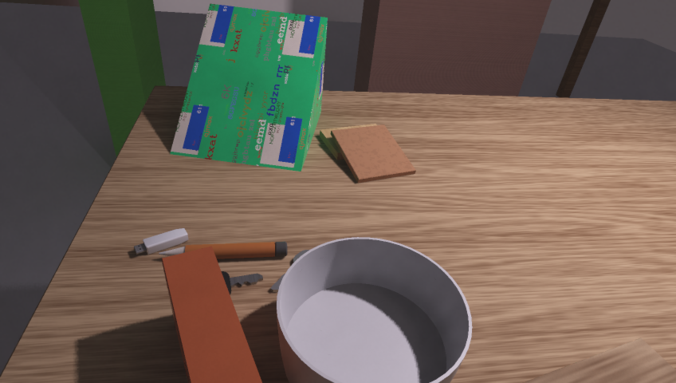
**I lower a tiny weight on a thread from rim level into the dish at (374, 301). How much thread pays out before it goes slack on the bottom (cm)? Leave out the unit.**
3.9

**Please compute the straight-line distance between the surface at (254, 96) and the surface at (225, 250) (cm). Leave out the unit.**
19.5

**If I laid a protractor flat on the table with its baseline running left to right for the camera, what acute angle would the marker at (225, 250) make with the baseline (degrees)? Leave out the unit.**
9

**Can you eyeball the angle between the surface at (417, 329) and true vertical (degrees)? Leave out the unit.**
90

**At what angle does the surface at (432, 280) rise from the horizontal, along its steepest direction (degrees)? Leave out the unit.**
87

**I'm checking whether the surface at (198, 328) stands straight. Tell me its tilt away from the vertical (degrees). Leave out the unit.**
90

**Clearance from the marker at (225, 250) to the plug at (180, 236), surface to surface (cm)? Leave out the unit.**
0.7

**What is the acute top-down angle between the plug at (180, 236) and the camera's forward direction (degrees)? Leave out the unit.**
52

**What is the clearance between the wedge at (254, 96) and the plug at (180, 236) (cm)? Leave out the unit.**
11.1

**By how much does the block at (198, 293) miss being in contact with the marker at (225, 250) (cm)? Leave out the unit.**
3.9

